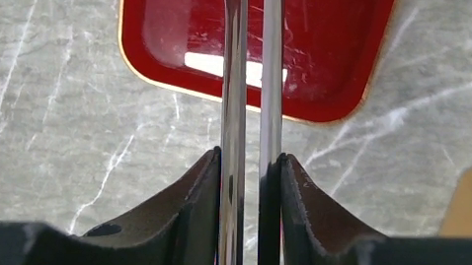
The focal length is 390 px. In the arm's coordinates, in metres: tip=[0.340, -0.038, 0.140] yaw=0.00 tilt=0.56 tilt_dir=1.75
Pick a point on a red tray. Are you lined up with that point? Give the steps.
Red tray: at (349, 24)
Going straight down, the gripper lands at: (281, 80)
Gap right in the picture ≈ 0.043 m
Gap up in the picture ≈ 0.039 m
Picture right, in the arm's axes = (cos(yaw), sin(yaw)) = (cos(0.00), sin(0.00)) = (1.000, 0.000)
Picture up, in the arm's axes = (-sin(yaw), cos(yaw)) = (0.000, 1.000)
Move = gap right × picture right + gap up × picture up = 0.043 × (1.000, 0.000) + 0.039 × (0.000, 1.000) = (0.043, 0.039) m
Goal = tip + move = (0.340, -0.038) + (0.043, 0.039) = (0.383, 0.001) m
Distance to move = √(0.043² + 0.039²) = 0.058 m
Lined up (within 0.02 m)? 0.058 ≥ 0.02, so no
